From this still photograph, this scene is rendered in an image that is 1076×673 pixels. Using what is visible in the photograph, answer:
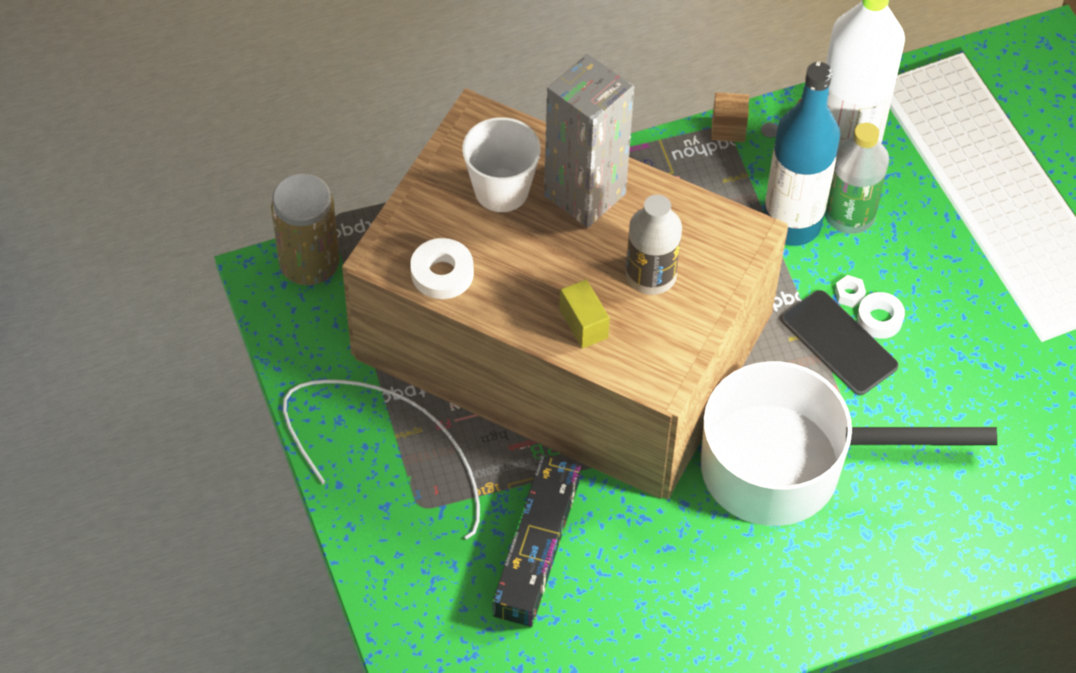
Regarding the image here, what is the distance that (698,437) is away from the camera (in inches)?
108.89

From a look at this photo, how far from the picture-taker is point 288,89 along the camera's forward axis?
12.967 feet

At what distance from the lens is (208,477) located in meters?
3.547

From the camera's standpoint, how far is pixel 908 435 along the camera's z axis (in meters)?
2.679

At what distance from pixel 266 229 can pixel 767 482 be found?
4.287 ft

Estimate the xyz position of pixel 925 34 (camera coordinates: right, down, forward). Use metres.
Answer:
(0.672, -0.522, 4.036)

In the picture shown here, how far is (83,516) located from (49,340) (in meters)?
0.326

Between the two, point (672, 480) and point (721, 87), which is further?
point (721, 87)

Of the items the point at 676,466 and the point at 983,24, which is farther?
the point at 983,24

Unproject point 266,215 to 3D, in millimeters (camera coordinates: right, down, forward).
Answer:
(-445, -197, 3811)

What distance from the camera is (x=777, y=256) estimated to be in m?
2.759

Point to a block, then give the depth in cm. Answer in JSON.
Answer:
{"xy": [730, 117], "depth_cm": 299.3}

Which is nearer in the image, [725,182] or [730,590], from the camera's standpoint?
[730,590]

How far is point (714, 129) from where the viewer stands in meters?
3.016

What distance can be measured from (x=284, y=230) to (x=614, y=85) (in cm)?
47.7

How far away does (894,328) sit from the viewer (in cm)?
286.3

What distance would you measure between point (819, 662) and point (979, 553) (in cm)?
24.2

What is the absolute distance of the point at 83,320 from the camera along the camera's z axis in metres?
3.696

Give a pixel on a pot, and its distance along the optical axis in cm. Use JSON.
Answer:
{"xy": [793, 442], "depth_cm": 278.9}
